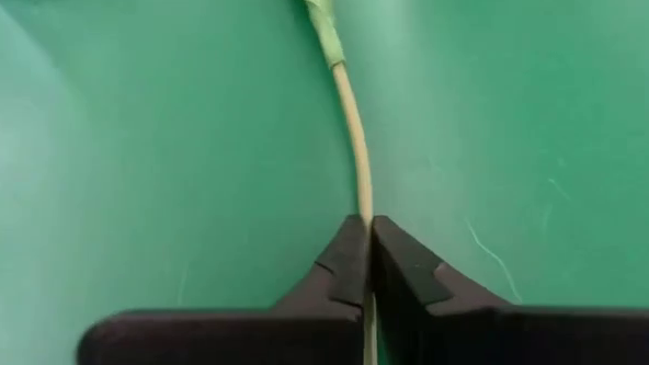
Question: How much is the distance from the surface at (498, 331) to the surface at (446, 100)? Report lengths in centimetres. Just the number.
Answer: 8.4

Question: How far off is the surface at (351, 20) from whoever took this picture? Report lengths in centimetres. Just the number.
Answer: 11.9

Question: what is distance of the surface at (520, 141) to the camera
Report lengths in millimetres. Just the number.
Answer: 106

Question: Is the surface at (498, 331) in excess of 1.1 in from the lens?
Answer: Yes

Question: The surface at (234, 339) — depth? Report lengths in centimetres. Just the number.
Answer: 3.5

